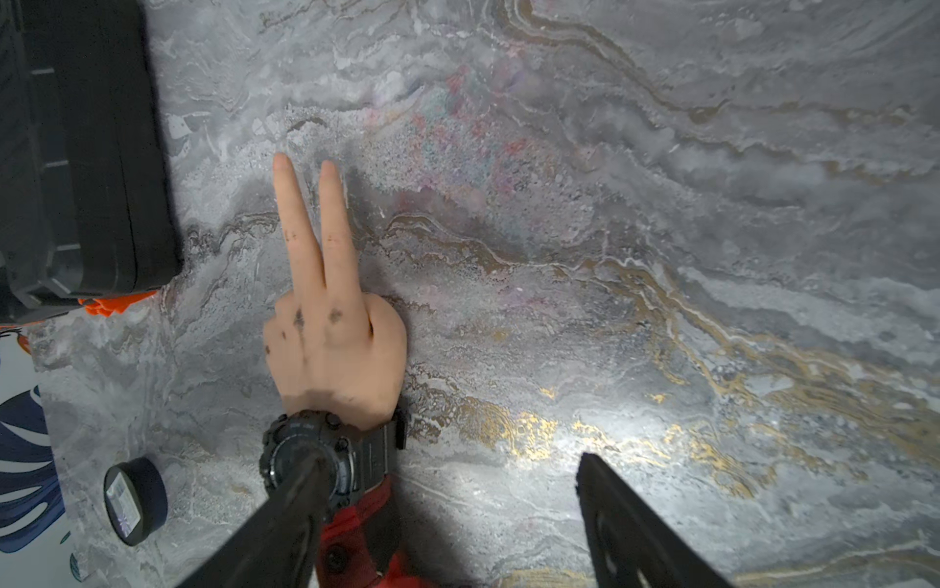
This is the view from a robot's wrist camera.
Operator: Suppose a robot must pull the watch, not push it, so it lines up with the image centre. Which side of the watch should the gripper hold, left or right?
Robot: Right
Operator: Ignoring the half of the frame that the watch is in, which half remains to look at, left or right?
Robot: Right
